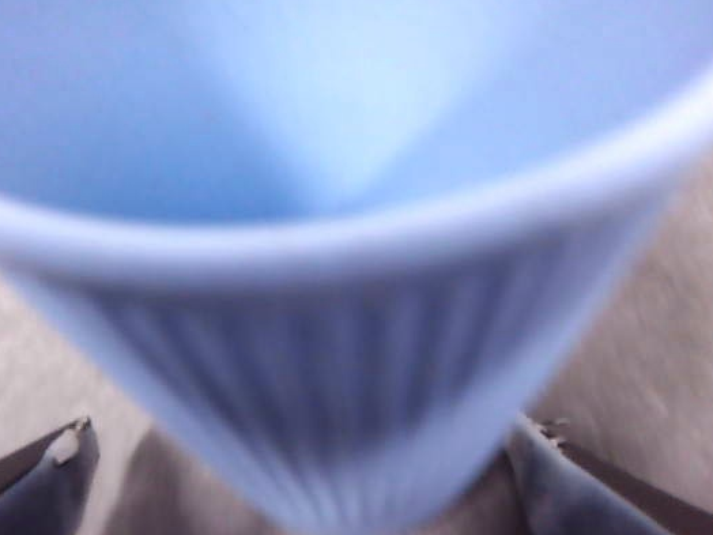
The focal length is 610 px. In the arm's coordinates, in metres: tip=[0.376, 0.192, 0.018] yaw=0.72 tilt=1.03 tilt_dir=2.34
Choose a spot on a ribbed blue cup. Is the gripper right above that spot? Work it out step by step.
Ribbed blue cup: at (280, 300)
Spot straight below the gripper: (308, 440)
Gap right in the picture ≈ 0.003 m
Gap up in the picture ≈ -0.025 m, ignoring height (the point only appears above the landing spot because of the viewpoint)
Picture right, in the arm's axes = (cos(yaw), sin(yaw)) = (cos(0.72), sin(0.72)) = (0.752, 0.659)
Picture up, in the arm's axes = (-sin(yaw), cos(yaw)) = (-0.659, 0.752)
Move = gap right · picture right + gap up · picture up = 0.003 · (0.752, 0.659) + (-0.025) · (-0.659, 0.752) = (0.019, -0.017) m
New position = tip + move = (0.376, 0.192) + (0.019, -0.017) = (0.395, 0.175) m
Distance to move = √(0.019² + (-0.017)²) = 0.025 m
Lined up (within 0.02 m)? 0.025 ≥ 0.02, so no
